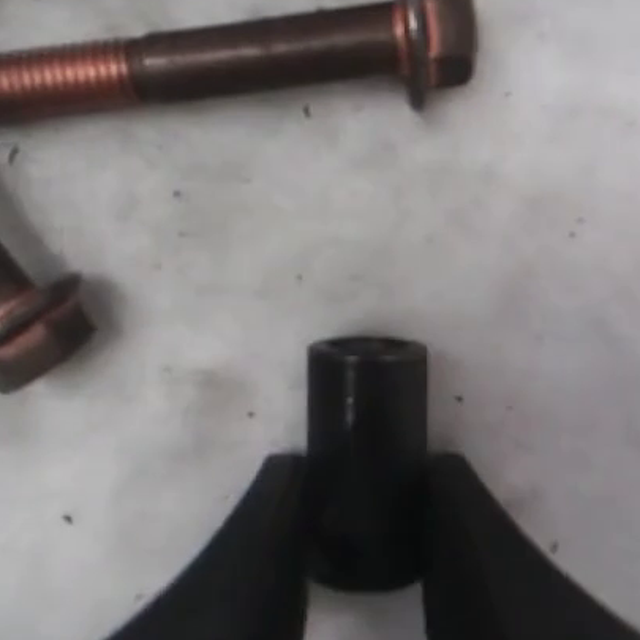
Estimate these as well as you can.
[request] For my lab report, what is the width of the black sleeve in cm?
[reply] 1.7 cm
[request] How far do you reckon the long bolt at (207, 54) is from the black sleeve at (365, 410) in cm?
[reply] 5.5 cm
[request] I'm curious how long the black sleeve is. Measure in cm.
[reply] 3.6 cm
